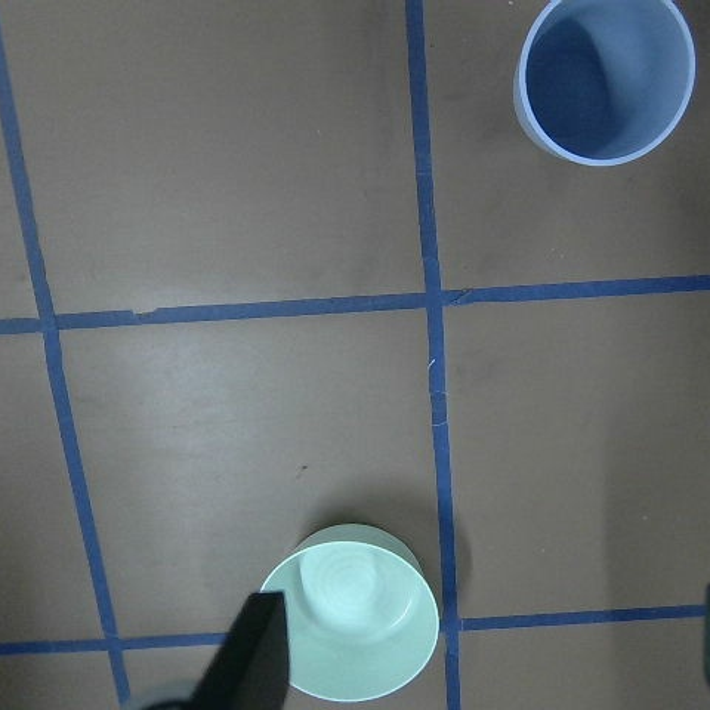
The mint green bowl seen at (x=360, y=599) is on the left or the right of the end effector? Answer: Left.
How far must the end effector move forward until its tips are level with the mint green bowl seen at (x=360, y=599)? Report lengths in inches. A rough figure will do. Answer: 12 in.
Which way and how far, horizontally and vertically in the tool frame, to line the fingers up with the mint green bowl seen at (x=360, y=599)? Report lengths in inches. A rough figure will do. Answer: 3 in left and 6 in down.
